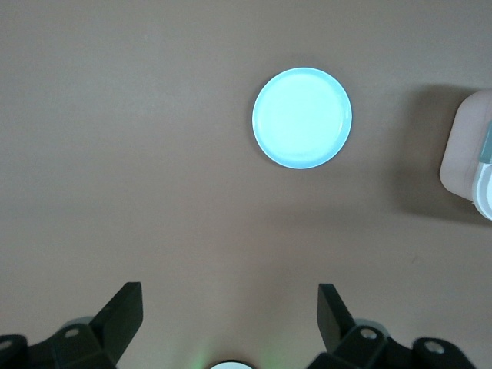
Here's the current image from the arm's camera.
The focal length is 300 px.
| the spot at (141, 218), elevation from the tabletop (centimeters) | 0 |
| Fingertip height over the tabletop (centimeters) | 44 |
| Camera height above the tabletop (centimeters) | 59 |
